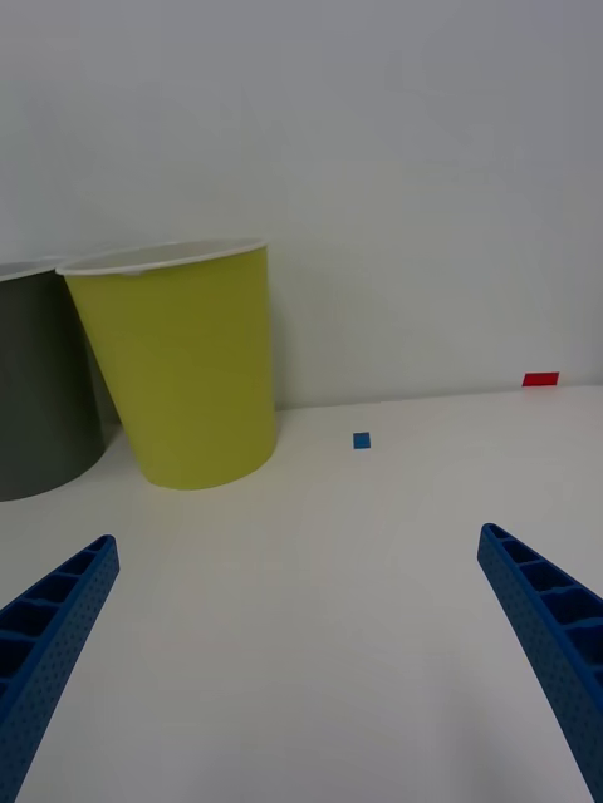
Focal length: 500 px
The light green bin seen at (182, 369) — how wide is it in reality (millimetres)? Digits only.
175

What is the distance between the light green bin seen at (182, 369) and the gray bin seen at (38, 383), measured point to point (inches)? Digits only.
7.3

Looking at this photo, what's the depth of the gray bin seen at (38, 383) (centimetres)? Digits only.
53.0

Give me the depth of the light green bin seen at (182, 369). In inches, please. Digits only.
18.3

